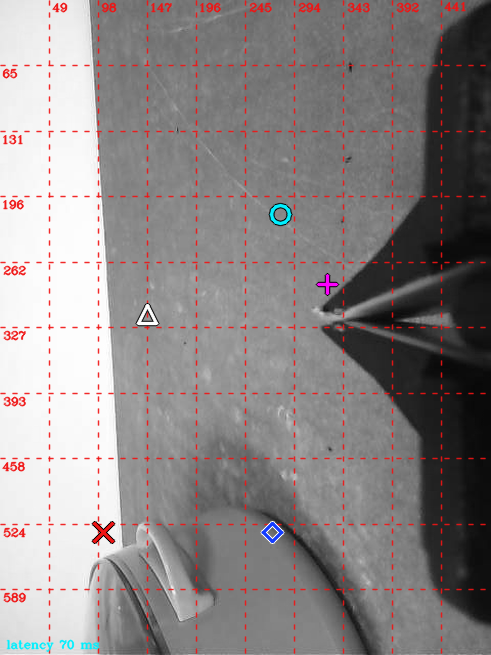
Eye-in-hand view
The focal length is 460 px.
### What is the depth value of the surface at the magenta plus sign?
31.1 centimetres

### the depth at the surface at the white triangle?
60.3 centimetres

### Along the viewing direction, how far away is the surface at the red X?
80.4 centimetres

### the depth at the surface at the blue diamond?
34.7 centimetres

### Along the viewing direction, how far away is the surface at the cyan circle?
34.6 centimetres

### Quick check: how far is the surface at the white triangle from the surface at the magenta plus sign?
34.5 centimetres

